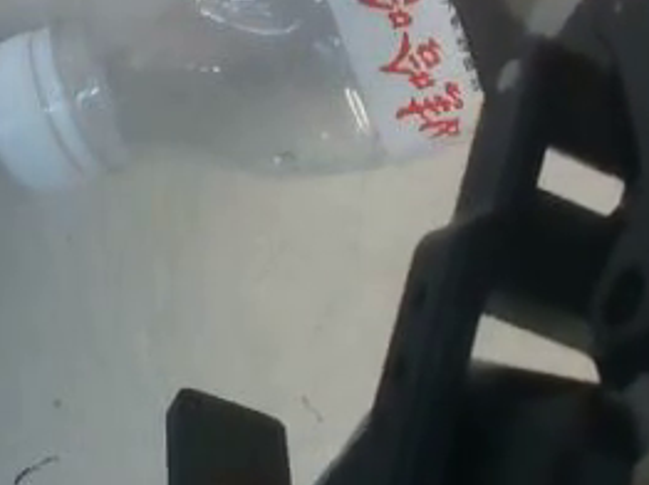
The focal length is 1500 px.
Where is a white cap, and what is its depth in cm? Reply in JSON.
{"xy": [26, 105], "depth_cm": 29.2}
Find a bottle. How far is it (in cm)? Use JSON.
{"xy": [278, 35], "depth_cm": 27.0}
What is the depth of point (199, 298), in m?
0.374
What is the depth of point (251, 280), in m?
0.371
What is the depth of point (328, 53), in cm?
27.0
